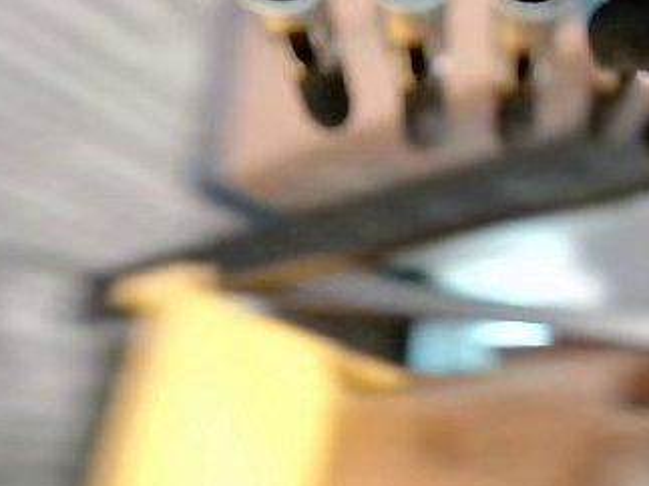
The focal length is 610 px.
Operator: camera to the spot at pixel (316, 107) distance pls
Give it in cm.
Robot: Around 20.7 cm.
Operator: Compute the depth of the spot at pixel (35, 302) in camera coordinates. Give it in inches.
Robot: The spot at pixel (35, 302) sits about 25.1 in away.
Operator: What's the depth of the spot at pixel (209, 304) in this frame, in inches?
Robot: It's 20.3 in away.
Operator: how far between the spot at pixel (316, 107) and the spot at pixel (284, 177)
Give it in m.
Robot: Straight line: 0.397 m.
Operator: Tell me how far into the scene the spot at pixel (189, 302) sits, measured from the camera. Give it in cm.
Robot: Somewhere near 50.4 cm.
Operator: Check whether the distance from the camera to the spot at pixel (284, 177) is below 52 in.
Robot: yes
